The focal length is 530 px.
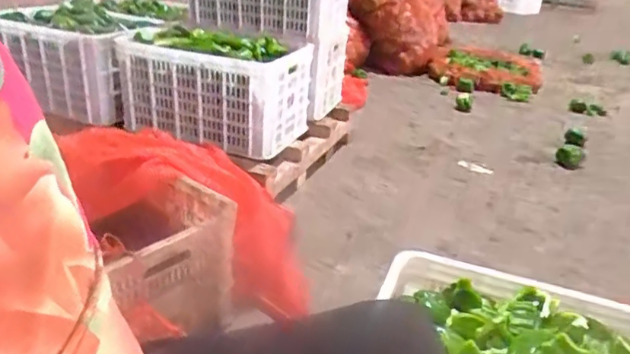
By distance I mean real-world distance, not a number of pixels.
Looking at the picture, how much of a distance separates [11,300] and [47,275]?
0.014 m

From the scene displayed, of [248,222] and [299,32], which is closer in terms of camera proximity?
[248,222]

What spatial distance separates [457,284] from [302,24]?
0.949 meters

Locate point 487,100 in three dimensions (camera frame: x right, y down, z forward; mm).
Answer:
(866, -384, 2679)

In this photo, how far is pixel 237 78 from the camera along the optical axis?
1.377 metres

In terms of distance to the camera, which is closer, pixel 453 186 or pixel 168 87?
pixel 168 87

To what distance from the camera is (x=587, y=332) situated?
80.9 centimetres

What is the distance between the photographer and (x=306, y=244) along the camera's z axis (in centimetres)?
144.6

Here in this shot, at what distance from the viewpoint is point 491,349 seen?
2.430ft

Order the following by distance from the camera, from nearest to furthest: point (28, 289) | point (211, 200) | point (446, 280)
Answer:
1. point (28, 289)
2. point (446, 280)
3. point (211, 200)

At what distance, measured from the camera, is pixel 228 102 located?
4.654 ft

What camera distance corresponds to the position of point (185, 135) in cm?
152.6

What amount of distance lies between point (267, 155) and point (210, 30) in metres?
0.470

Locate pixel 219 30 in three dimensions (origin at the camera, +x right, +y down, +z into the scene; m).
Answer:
(-0.288, -0.441, 1.606)

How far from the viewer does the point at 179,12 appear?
178.0cm

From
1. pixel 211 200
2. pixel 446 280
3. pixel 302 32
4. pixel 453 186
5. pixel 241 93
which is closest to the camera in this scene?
pixel 446 280

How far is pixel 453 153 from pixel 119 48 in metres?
1.228

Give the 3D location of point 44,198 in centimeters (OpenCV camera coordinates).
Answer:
(-9.9, 0.8, 19.5)

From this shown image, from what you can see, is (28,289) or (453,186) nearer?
(28,289)

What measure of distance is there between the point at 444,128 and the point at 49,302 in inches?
82.52

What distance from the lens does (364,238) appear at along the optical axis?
4.603 ft

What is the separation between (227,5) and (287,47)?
0.214 metres

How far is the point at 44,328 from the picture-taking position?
190mm
